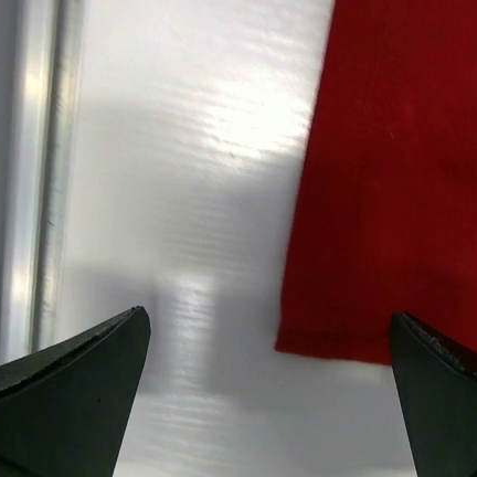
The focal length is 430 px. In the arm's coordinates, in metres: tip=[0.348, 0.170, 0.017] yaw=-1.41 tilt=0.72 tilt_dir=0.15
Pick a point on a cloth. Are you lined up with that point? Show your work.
Cloth: at (468, 195)
Where the gripper would land if it went straight down: (268, 312)
Error right in the picture: about 0.070 m
Error up in the picture: about 0.043 m
Picture right, in the arm's axes = (cos(yaw), sin(yaw)) = (cos(-1.41), sin(-1.41)) = (0.160, -0.987)
Picture up, in the arm's axes = (-sin(yaw), cos(yaw)) = (0.987, 0.160)
Move = error right * picture right + error up * picture up = 0.070 * (0.160, -0.987) + 0.043 * (0.987, 0.160) = (0.054, -0.062) m
Goal = tip + move = (0.348, 0.170) + (0.054, -0.062) = (0.402, 0.108) m
Distance to move = sqrt(0.054^2 + (-0.062)^2) = 0.082 m
Lined up (within 0.02 m)? 0.082 >= 0.02, so no
